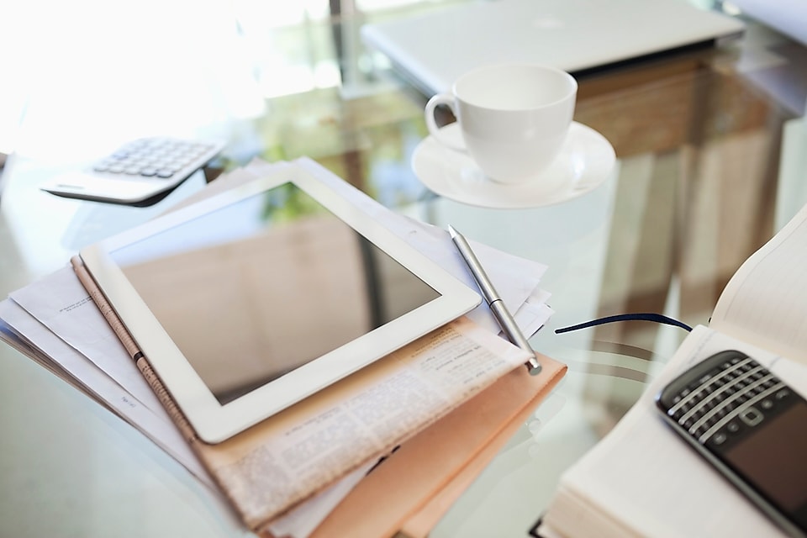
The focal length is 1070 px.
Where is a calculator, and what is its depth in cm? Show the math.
Pixel: (136, 171)
Endpoints: (42, 189), (222, 147)
Apparent span = sqrt((222 - 42)^2 + (189 - 147)^2) = 185 px
Actual span ≈ 15.5 cm
Distance from the camera = focal length * actual span / apparent span = 1070 * 15.5 / 185 = 89.6 cm
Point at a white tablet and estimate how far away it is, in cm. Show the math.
Pixel: (268, 298)
Endpoints: (113, 308), (473, 291)
Apparent span = sqrt((473 - 113)^2 + (308 - 291)^2) = 360 px
Actual span ≈ 23.7 cm
Distance from the camera = focal length * actual span / apparent span = 1070 * 23.7 / 360 = 70.4 cm
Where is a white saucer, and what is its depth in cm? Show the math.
Pixel: (538, 192)
Endpoints: (417, 176), (612, 167)
Apparent span = sqrt((612 - 417)^2 + (176 - 167)^2) = 195 px
Actual span ≈ 15.5 cm
Distance from the camera = focal length * actual span / apparent span = 1070 * 15.5 / 195 = 85.1 cm
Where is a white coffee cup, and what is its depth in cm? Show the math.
Pixel: (509, 117)
Endpoints: (429, 127), (573, 110)
Apparent span = sqrt((573 - 429)^2 + (127 - 110)^2) = 145 px
Actual span ≈ 11.1 cm
Distance from the camera = focal length * actual span / apparent span = 1070 * 11.1 / 145 = 81.9 cm
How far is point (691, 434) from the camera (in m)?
0.583
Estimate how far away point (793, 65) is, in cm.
100.6
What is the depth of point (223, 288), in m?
0.712
